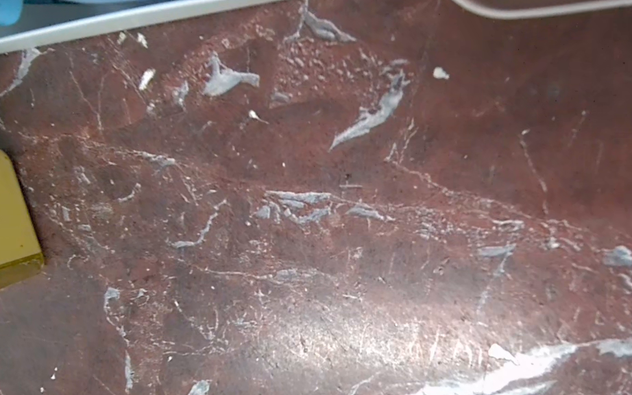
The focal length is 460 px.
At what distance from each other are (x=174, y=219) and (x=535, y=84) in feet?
0.52

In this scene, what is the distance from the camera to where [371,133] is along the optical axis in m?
0.18

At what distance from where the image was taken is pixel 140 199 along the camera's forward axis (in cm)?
22.6

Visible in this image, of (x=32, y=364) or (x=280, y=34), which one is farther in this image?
(x=32, y=364)

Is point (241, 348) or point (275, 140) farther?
point (241, 348)

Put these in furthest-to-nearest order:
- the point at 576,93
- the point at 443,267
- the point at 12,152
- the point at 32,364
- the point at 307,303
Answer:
the point at 32,364, the point at 12,152, the point at 307,303, the point at 443,267, the point at 576,93

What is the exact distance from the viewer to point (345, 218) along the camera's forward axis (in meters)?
0.19

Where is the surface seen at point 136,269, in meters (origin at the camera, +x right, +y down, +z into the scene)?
(-0.087, 0.035, 0.235)

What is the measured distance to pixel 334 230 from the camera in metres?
0.19

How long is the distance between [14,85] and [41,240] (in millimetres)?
71

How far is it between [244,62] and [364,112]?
0.05 metres

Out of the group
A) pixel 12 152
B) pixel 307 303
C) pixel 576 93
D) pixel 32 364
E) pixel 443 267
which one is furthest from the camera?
pixel 32 364

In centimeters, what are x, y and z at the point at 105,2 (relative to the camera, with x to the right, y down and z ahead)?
(-6.5, -5.6, 16.4)

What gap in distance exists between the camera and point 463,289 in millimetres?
172

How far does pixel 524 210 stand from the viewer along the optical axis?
0.16 m

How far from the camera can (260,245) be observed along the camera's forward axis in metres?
0.20

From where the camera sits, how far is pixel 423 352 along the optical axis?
0.18m

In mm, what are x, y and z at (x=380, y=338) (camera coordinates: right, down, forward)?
(28, 56, 190)

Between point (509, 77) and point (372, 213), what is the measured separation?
6.6 centimetres

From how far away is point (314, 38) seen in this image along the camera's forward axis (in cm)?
18.0

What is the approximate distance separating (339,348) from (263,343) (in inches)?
1.50

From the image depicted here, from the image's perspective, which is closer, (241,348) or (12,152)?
(241,348)

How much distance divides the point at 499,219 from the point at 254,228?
0.334ft
